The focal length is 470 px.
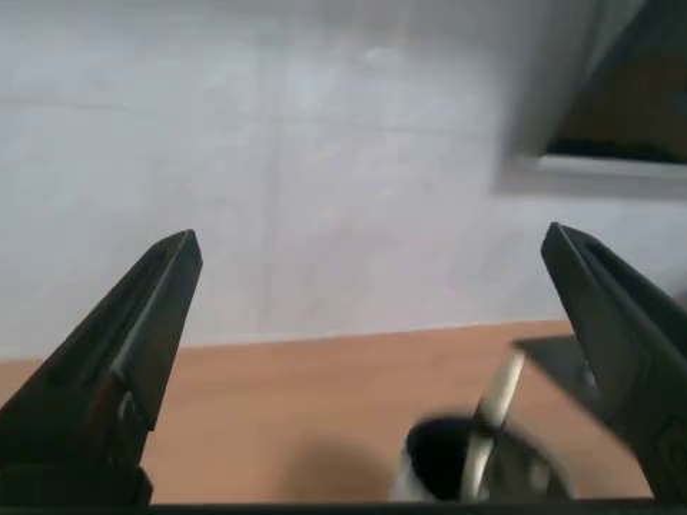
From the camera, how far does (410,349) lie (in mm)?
865

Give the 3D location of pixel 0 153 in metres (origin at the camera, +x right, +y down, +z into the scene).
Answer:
(-0.438, -0.133, 0.585)

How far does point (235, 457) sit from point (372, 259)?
1.334 ft

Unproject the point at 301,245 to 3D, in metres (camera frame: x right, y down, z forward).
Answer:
(-0.071, -0.021, 0.780)

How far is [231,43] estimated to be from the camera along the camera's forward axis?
62.0cm

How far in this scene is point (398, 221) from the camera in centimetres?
82.2

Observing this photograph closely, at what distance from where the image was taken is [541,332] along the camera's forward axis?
3.252ft

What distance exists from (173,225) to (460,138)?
48.6 cm

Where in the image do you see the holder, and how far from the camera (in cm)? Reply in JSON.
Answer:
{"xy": [438, 454], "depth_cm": 40.4}

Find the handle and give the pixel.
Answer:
(495, 408)

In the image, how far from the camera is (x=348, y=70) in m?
0.69

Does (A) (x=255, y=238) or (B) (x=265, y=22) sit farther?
(A) (x=255, y=238)

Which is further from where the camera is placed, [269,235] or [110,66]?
[269,235]

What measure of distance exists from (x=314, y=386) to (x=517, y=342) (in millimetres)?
451

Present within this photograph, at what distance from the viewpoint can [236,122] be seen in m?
0.66

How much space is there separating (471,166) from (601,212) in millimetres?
356

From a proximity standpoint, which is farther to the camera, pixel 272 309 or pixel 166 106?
pixel 272 309

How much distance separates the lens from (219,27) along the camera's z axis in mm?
608

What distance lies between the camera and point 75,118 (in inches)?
23.50
